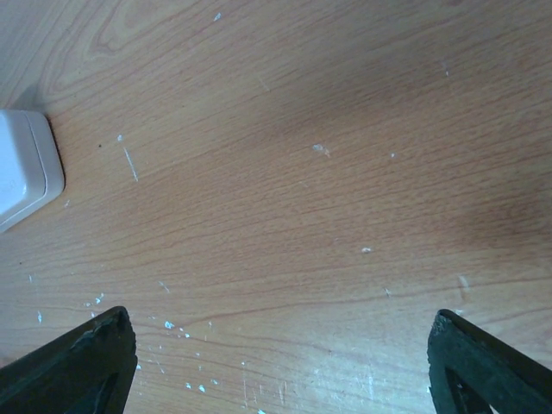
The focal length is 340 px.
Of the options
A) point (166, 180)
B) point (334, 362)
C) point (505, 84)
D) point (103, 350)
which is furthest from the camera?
point (166, 180)

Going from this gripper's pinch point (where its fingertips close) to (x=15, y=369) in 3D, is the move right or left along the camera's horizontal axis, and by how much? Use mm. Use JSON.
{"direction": "left", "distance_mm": 49}

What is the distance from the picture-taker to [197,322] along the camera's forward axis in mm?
201

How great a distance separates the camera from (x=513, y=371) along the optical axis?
6.2 centimetres

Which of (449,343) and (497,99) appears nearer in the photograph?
(449,343)

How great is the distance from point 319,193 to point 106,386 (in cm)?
10.2

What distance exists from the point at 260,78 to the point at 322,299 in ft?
0.34

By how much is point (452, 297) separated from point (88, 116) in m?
0.24

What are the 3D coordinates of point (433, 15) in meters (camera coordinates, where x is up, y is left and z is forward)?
(0.065, -0.054, 0.115)

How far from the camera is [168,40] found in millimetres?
183

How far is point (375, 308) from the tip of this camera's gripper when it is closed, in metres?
0.06

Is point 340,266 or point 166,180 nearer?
point 340,266

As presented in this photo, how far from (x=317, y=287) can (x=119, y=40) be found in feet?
0.61

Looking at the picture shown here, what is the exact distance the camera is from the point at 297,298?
16.0 centimetres

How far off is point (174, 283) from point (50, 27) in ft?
0.69

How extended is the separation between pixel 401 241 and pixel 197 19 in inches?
5.73

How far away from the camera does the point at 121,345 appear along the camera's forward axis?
0.293 feet

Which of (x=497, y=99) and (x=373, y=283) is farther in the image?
(x=373, y=283)

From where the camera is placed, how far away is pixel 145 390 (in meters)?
0.24

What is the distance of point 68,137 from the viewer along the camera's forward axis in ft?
0.82

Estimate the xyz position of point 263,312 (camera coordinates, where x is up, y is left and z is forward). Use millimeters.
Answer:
(-55, 6, 173)

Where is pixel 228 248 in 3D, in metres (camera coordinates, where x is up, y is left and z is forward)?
(-0.023, 0.025, 0.180)

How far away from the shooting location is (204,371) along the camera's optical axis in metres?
0.20

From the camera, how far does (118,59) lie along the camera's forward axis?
0.681 feet

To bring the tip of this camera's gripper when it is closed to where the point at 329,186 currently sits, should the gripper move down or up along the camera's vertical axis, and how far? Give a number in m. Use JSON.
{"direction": "up", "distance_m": 0.041}

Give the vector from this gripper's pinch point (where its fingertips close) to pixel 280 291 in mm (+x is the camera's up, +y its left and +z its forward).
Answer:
(-9, -1, 69)

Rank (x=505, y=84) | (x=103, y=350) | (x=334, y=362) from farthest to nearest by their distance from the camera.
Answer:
(x=334, y=362) > (x=505, y=84) > (x=103, y=350)
